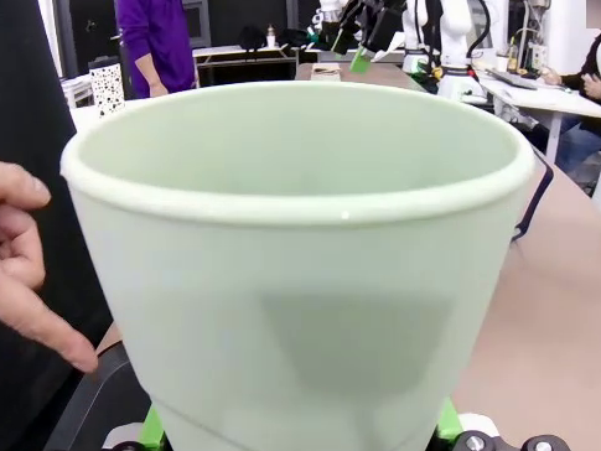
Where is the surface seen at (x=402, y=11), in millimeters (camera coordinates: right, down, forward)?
(136, -292, 553)

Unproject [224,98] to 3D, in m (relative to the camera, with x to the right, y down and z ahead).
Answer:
(-0.020, -0.034, 0.114)

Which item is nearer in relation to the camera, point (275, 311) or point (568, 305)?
point (275, 311)

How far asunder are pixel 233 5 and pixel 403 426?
15.751ft

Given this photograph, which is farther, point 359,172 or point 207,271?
point 359,172

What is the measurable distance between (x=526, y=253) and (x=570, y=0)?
4.16 m

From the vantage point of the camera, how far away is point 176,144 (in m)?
0.11

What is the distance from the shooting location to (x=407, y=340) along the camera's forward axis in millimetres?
62

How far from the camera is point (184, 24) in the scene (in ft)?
6.93

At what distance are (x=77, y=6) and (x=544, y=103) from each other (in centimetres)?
484.8

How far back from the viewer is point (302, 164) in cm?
12.7

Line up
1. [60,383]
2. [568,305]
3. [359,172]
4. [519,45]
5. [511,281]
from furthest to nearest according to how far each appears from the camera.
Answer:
[519,45] → [511,281] → [568,305] → [60,383] → [359,172]

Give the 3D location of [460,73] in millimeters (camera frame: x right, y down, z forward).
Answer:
(668, -646, 1739)

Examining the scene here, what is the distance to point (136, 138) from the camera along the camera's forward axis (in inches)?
3.85

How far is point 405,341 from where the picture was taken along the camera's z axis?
0.06 metres

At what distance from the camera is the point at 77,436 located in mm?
258

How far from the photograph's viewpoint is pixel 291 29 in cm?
428.1

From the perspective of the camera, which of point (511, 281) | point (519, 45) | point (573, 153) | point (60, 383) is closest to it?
point (60, 383)

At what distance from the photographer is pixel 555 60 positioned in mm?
3660

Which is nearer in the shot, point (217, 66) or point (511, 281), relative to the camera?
point (511, 281)

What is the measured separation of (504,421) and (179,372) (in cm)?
27.2

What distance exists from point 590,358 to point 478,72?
235.4 centimetres

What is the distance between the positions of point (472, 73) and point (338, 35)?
131.2 centimetres
